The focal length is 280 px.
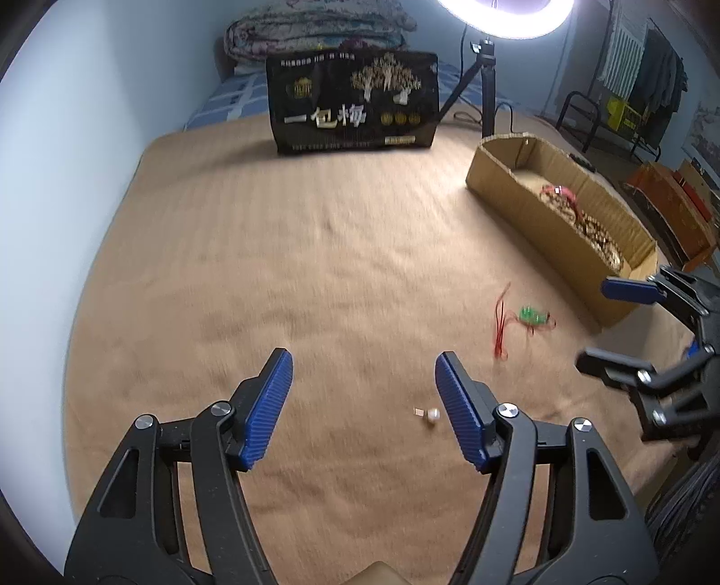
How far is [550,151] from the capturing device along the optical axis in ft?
1.034

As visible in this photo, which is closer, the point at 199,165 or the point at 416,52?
the point at 416,52

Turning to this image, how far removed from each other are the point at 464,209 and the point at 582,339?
0.642 feet

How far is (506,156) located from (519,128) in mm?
287

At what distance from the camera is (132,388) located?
167 millimetres

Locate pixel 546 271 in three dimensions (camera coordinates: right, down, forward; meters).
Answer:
(0.199, -0.013, 0.251)

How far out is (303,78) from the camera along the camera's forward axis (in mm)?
283

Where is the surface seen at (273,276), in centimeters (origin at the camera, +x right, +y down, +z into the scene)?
(-7.7, -0.7, 23.8)

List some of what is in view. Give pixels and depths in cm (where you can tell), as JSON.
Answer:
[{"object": "small white pearl", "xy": [433, 413], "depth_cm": 17.6}, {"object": "blanket", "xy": [314, 251], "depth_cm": 25.5}, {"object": "black snack bag", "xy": [353, 105], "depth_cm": 32.1}, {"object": "pale wall", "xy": [90, 134]}, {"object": "pendant", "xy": [531, 315], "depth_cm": 22.1}]

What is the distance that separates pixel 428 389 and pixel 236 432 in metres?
0.154

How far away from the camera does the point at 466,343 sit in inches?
8.20

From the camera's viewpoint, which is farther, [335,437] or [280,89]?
[280,89]

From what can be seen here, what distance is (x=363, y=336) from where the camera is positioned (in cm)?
21.0

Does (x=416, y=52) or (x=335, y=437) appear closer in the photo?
(x=335, y=437)

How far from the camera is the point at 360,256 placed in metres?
0.254

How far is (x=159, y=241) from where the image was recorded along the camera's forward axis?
0.844ft

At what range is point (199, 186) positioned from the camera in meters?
0.314

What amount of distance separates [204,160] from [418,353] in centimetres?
40.5
